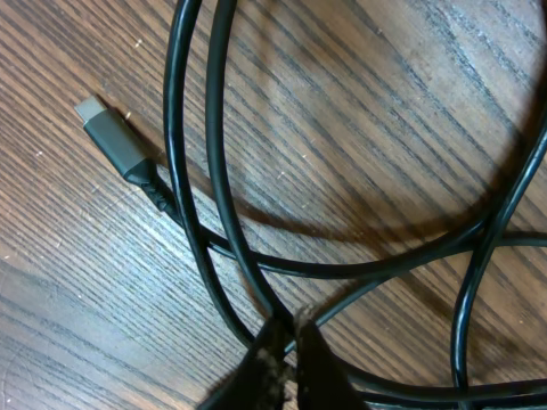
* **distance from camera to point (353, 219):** 122mm.
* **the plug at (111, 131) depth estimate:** 120mm.
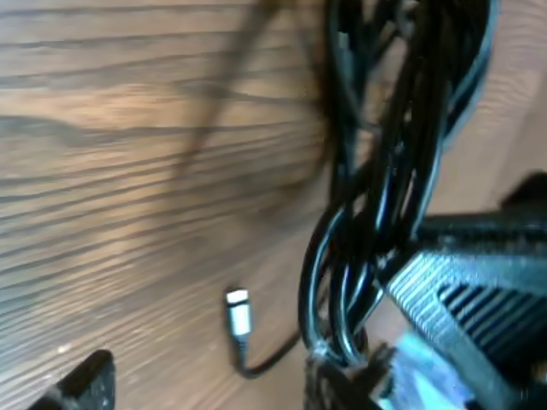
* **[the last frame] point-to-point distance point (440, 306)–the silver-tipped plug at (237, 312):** 120mm.
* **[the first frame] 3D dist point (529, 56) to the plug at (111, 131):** 124mm.
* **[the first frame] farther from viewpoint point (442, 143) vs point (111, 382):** Point (111, 382).
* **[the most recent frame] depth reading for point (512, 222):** 139mm.
